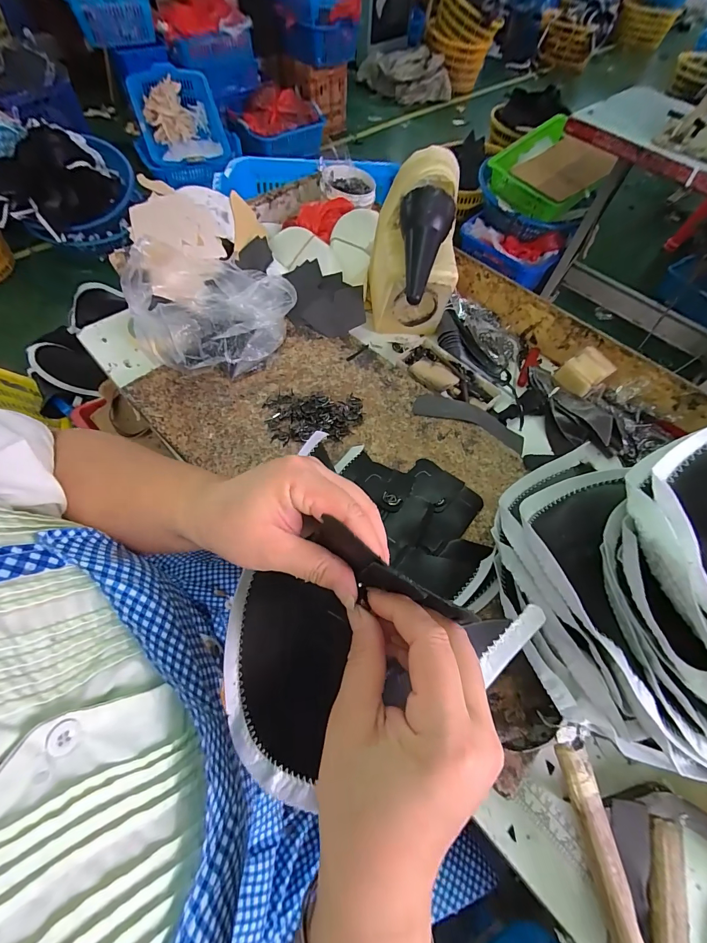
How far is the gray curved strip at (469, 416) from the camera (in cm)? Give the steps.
Opposite edges: (415, 399), (524, 440)
Actual size ~ 16.0 cm
Apparent size = sqrt((524 - 415)**2 + (440 - 399)**2) = 116 px
Focal length ~ 370 px
Depth = focal length * actual size / apparent size = 370 * 16.0 / 116 = 51.0 cm
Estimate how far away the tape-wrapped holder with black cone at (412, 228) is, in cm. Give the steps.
Opposite edges: (416, 151), (413, 335)
Actual size ~ 25.5 cm
Apparent size = sqrt((416 - 413)**2 + (335 - 151)**2) = 184 px
Depth = focal length * actual size / apparent size = 370 * 25.5 / 184 = 51.3 cm
